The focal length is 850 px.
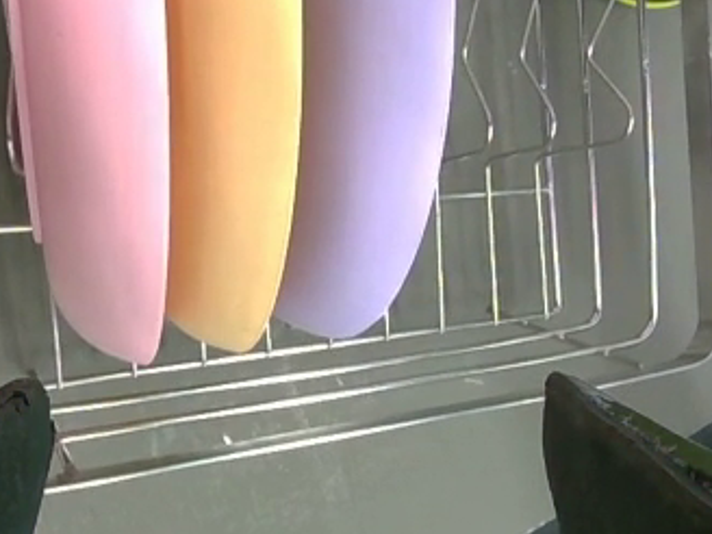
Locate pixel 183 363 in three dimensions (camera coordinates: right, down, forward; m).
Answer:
(-0.077, 0.043, 0.372)

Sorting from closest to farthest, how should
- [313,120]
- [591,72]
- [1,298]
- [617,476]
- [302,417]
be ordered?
[617,476]
[313,120]
[1,298]
[302,417]
[591,72]

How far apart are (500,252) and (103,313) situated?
282 millimetres

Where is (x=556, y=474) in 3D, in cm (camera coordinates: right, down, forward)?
(3.3, 3.4, 14.2)

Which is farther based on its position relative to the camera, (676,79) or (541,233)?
(676,79)

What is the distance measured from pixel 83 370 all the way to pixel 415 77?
222 mm

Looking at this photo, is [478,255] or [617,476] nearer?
[617,476]

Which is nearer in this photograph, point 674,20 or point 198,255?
point 198,255

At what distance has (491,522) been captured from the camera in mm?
456

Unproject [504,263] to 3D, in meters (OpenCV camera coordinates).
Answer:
(0.077, -0.001, 0.455)

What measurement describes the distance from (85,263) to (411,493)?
28.0 cm

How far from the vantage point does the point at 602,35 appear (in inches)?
19.18

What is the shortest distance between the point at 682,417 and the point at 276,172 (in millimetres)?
410

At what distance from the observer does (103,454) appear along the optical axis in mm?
357

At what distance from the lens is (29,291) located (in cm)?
34.2

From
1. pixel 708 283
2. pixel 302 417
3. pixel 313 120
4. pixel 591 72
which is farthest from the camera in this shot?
pixel 591 72

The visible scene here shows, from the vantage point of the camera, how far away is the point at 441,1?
0.192 metres

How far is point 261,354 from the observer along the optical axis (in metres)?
0.386

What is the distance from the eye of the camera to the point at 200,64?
18.0 cm

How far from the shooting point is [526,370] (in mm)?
464

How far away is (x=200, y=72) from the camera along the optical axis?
0.180m

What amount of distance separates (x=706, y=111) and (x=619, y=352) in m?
0.171

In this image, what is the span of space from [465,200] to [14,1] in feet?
0.958
